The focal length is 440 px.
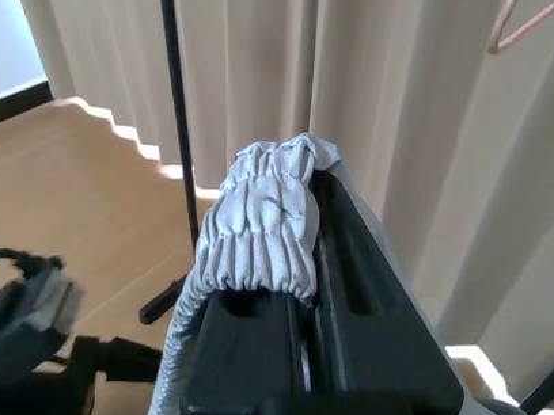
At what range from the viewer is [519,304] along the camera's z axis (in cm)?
85.5

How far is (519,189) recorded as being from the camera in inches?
28.43

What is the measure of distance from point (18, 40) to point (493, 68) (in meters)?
1.78

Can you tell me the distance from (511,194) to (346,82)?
0.33 m

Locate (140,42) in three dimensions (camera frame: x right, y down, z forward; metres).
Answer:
(-0.338, -0.411, 1.071)

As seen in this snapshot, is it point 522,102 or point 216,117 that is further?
point 216,117

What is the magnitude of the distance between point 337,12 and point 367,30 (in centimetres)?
5.6

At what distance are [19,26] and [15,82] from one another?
229 mm

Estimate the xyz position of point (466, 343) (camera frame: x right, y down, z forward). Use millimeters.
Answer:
(426, 307, 1008)

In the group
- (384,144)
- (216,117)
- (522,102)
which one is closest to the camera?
(522,102)

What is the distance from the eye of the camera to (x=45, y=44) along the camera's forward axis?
4.531 ft

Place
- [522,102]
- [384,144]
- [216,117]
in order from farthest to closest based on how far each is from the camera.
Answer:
[216,117]
[384,144]
[522,102]

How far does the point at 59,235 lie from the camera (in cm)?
124.2

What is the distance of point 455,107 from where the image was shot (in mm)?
678

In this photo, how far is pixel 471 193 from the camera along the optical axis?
789mm

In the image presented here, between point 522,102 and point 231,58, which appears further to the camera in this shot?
point 231,58

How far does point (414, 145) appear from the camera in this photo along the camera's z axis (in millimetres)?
771

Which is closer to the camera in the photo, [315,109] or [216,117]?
[315,109]

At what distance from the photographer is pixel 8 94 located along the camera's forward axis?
1774mm

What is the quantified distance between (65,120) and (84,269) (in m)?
0.72

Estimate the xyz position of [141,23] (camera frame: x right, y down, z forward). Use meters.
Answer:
(-0.319, -0.435, 1.016)

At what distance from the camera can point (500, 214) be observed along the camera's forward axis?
773 millimetres

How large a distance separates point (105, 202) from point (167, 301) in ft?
1.41
